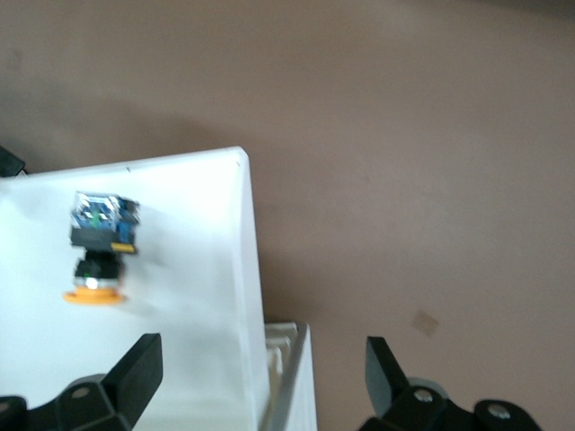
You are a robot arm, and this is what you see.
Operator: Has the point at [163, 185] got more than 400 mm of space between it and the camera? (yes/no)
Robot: no
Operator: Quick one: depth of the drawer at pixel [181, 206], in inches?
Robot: 10.5 in
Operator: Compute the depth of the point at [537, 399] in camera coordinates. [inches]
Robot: 16.8 in
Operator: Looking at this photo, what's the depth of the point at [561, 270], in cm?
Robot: 42.7 cm
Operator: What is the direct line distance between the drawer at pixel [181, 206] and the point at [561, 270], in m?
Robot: 0.456 m
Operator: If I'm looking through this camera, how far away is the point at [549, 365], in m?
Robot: 0.426 m
